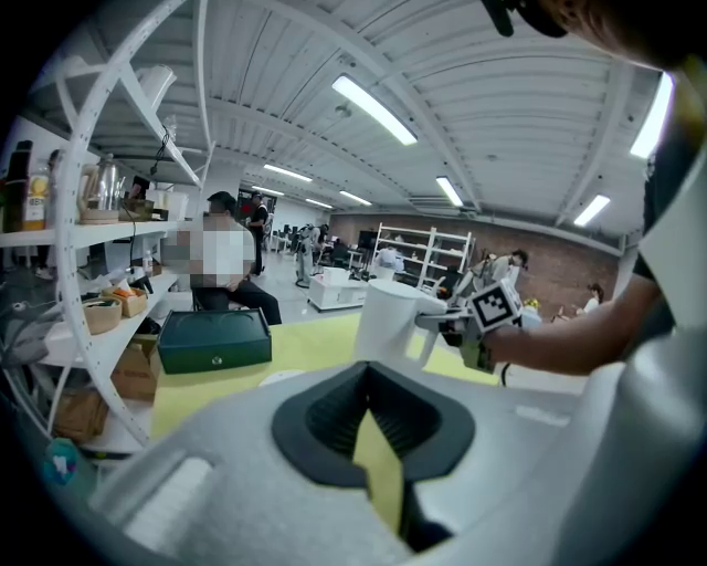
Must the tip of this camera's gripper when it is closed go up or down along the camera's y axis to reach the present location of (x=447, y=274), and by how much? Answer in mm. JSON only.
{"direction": "up", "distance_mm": 171}

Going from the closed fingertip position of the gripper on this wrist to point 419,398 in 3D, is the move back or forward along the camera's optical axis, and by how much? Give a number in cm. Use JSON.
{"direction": "back", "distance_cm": 4.8}

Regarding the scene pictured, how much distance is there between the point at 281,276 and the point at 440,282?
11.150 feet

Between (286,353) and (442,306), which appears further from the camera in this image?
(286,353)

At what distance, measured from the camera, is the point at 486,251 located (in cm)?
362.9

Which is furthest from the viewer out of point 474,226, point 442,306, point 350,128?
point 474,226

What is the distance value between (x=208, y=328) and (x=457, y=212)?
4963 mm

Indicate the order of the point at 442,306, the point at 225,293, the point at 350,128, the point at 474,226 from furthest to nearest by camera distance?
the point at 474,226 → the point at 350,128 → the point at 225,293 → the point at 442,306

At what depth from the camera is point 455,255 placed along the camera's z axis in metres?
4.014

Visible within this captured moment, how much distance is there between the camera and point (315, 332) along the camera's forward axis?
1.769 ft

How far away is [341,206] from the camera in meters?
5.404

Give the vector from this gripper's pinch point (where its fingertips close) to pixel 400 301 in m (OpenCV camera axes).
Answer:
(0.075, -0.009, 0.227)

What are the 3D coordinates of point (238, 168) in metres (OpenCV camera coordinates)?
(-3.747, -3.418, 3.879)

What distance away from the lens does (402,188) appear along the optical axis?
4177mm

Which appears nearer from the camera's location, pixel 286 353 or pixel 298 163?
pixel 286 353

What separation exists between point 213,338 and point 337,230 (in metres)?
5.580

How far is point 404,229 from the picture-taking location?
495.5cm

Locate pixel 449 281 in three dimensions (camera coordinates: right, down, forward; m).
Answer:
(2.047, 0.035, 3.590)

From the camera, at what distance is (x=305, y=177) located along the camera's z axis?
3.717 m

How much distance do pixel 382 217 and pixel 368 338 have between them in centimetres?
552.2

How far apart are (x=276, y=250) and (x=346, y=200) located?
287.1 cm

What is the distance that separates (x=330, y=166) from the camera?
11.954ft

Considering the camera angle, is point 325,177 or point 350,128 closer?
point 350,128

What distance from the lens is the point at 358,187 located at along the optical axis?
4783 mm

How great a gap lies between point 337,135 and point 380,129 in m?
0.802

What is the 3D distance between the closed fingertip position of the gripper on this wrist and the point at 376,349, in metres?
0.279

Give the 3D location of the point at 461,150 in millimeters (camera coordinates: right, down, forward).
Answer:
(1563, -2002, 1969)
